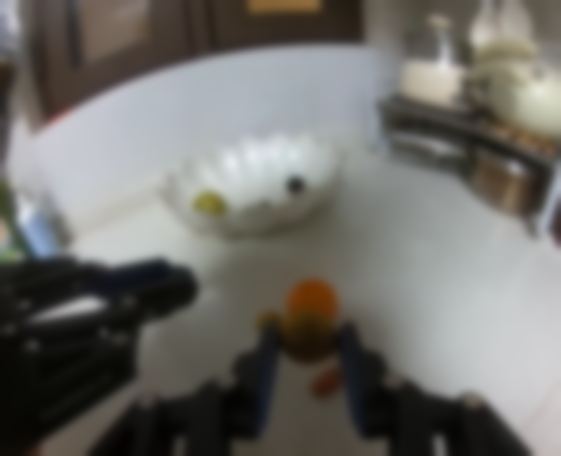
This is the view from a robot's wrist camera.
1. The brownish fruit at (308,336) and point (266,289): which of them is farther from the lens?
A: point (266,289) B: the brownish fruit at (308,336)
A: point (266,289)
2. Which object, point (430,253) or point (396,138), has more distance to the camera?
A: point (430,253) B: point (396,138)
B: point (396,138)
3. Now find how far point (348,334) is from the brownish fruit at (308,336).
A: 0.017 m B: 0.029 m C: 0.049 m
A: 0.017 m
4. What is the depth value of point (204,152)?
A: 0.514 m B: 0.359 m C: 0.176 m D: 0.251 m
A: 0.514 m
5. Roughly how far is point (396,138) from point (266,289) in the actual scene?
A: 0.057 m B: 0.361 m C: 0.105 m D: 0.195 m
B: 0.361 m
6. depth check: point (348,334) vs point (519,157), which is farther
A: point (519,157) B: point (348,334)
A: point (519,157)
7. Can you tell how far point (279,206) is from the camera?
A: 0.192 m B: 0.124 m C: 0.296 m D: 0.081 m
C: 0.296 m
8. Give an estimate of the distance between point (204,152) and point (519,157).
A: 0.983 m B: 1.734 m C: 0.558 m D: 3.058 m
C: 0.558 m
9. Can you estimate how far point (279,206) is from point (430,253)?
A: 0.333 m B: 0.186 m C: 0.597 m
B: 0.186 m
